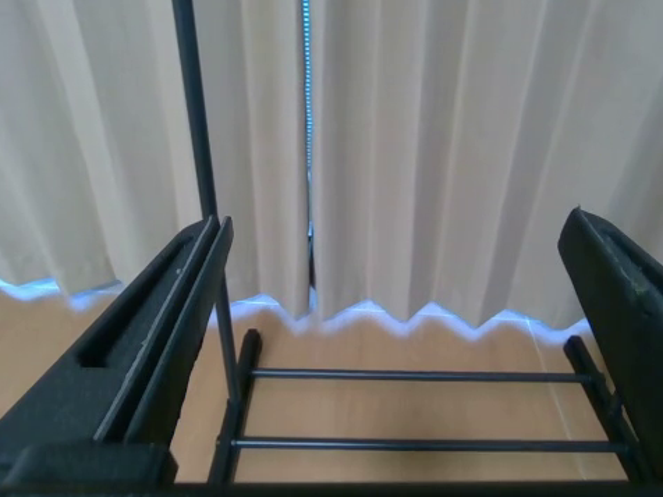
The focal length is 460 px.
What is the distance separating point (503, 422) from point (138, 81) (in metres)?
0.974

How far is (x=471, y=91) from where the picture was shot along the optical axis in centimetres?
82.3

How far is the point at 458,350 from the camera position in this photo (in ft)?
3.488

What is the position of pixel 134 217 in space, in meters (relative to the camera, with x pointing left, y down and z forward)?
(0.436, -0.069, 1.041)

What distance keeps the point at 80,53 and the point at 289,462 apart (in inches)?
32.60

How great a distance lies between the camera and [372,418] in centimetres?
91.4

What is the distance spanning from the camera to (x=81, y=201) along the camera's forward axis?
1.073 metres

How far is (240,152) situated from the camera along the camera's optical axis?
0.957 metres

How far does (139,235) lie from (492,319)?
86.8cm

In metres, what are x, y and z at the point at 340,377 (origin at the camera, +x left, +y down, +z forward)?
(-0.022, 0.280, 0.988)

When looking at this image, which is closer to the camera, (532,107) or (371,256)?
(532,107)

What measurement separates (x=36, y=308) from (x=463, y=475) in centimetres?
108.4

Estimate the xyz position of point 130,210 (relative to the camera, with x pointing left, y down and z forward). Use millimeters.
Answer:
(440, -83, 1029)

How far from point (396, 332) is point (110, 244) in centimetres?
71.9

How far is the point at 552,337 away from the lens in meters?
1.074

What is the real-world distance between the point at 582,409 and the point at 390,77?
0.777 meters

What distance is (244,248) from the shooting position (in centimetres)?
108.4

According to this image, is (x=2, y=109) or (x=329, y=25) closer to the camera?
(x=329, y=25)

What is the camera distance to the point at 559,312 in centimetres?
104.9

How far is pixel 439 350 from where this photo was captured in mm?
1065
